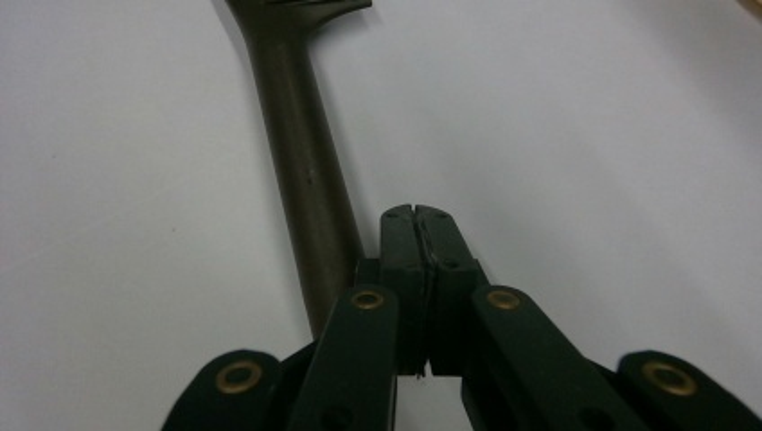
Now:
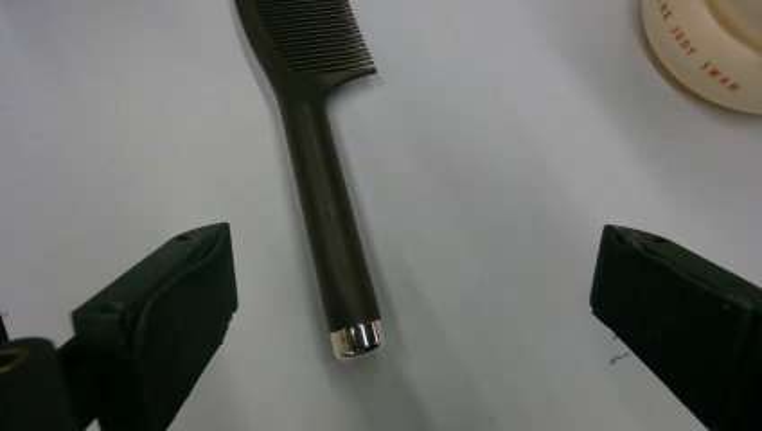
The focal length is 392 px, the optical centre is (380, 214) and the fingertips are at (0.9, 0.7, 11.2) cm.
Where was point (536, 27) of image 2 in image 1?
out of view
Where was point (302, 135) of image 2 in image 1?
[275, 80]
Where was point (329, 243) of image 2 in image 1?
[311, 218]
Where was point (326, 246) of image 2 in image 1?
[307, 223]
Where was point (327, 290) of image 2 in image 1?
[310, 285]
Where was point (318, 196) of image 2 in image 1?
[297, 157]
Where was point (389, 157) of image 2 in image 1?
[390, 110]
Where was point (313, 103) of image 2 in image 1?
[290, 41]
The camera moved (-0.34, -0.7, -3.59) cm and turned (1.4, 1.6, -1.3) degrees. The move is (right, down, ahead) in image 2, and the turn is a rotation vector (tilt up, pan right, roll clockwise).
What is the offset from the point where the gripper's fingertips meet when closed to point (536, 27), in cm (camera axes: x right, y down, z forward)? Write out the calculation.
In image 1: out of view, so can't triangulate
Estimated depth ~ 19.2 cm
Right of the camera ~ 7.7 cm
Down from the camera ~ -9.3 cm
Offset = (right, down, depth) - fingertips = (7.7, -9.3, 19.2) - (0.9, 0.7, 11.2) = (6.8, -10.0, 8.0) cm
Between the fingers? no
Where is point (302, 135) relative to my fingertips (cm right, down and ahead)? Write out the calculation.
In image 1: (275, 80)
Lens distortion: small
Without the rotation = (275, 80) rotated by (-1.4, -1.6, 1.3) degrees = (267, 87)
Shift in y = 87 - 135 = -48 px
Pixels from centre = 87 - 214 = -127 px
Depth = (focal length * move down - pixels from centre * move ahead) / shift = (392 * (-0.7) - (-127) * (-3.59)) / (-48) = (-274.4 - 455.93) / (-48) = -730.33 / (-48) = 15.2 cm
Right of the camera = (x - centre x) * depth / focal length = (302 - 380) * 15.2 / 392 = -3.0 cm
Down from the camera = (y - centre y) * depth / focal length = (135 - 214) * 15.2 / 392 = -3.1 cm
Offset = (right, down, depth) - fingertips = (-3.0, -3.1, 15.2) - (0.9, 0.7, 11.2) = (-3.9, -3.8, 4.0) cm
Between the fingers? no
